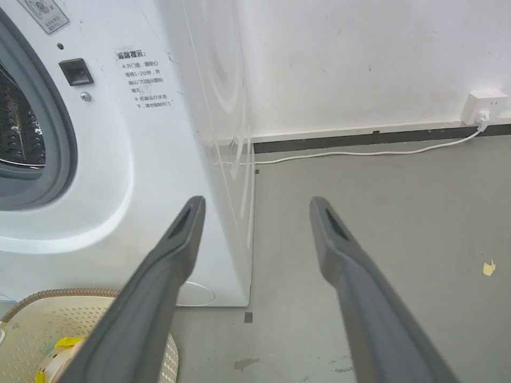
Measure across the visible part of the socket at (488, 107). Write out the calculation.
Actual span ≈ 12.1 cm
Edges: (463, 107), (504, 107)
Span in the image = 504 − 463 = 41 px
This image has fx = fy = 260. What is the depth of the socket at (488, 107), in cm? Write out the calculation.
Distance = focal length × actual span / span in the image = 260 × 12.1 / 41 = 76.7 cm
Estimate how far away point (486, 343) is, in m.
0.456
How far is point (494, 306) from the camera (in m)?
0.495
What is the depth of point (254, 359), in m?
0.484
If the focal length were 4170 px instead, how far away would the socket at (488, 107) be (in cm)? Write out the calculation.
Distance = focal length × actual span / span in the image = 4170 × 12.1 / 41 = 1230.7 cm
